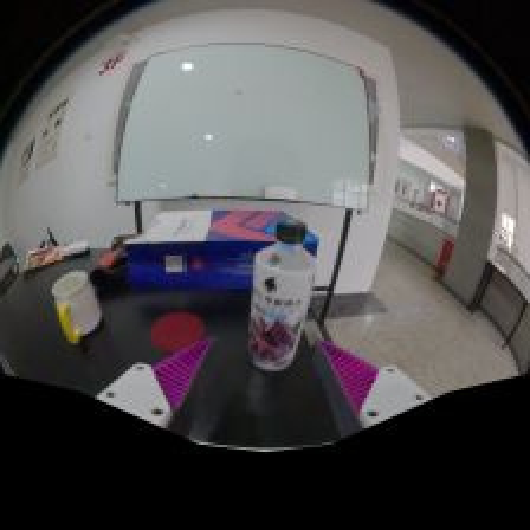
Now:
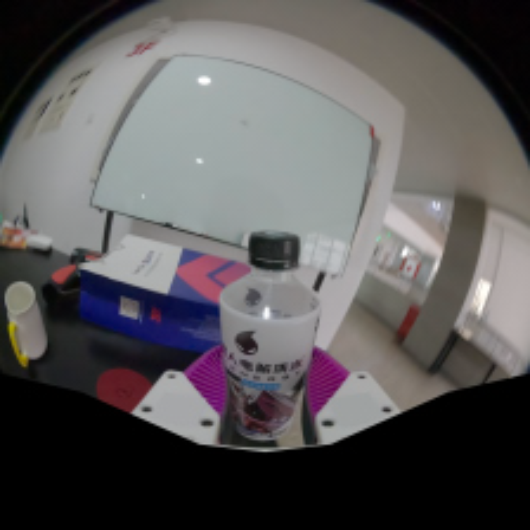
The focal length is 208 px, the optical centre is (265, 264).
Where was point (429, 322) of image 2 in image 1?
[464, 256]
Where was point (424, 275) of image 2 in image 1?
[455, 209]
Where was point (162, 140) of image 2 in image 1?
[167, 128]
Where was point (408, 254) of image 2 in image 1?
[435, 189]
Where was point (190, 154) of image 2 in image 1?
[197, 134]
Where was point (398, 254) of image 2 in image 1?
[426, 190]
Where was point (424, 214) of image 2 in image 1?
[442, 147]
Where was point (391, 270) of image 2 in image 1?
[423, 206]
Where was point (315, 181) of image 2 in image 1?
[320, 127]
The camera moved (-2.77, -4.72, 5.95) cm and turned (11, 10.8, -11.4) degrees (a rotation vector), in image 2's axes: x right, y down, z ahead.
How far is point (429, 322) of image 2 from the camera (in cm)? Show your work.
Match in image 1: (464, 256)
Lens distortion: too large to triangulate
Estimated depth ≈ 232.3 cm
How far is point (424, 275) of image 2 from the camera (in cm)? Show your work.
Match in image 1: (455, 209)
Lens distortion: too large to triangulate
Estimated depth ≈ 317.0 cm
